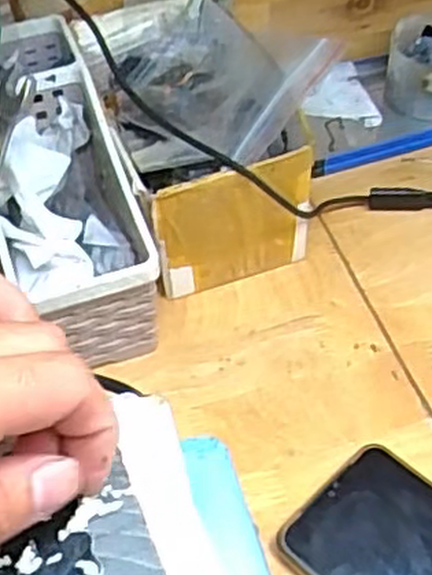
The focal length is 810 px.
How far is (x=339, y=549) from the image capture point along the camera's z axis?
37.7 centimetres

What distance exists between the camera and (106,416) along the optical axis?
25.1 centimetres

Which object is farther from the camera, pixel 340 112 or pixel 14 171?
pixel 340 112

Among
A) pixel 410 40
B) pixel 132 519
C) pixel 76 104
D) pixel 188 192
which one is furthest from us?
pixel 410 40

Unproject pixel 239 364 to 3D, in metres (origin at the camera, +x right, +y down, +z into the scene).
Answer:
(0.013, 0.044, 0.463)

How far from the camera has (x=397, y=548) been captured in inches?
14.78

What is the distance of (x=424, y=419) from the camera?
1.414 ft

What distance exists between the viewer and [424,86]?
55.3 cm

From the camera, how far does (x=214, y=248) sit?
1.531 feet

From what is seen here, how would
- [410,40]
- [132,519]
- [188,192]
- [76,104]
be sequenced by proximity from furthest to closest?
[410,40], [76,104], [188,192], [132,519]

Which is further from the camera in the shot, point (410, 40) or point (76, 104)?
point (410, 40)

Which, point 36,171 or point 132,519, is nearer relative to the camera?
point 132,519

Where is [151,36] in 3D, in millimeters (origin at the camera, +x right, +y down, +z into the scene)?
(-43, -168, 541)

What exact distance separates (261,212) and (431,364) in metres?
0.126

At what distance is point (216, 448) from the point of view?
338 mm

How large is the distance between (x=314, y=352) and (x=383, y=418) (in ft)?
0.181

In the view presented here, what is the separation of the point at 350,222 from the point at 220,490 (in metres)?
0.248

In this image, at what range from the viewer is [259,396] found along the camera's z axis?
0.450 m

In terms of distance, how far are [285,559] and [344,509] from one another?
0.036 meters

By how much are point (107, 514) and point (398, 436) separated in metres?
0.209

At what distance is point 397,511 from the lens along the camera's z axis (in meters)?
0.386

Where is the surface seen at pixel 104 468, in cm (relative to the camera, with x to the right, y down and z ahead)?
(-3.5, 5.8, 25.7)

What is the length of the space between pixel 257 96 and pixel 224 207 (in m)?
0.072
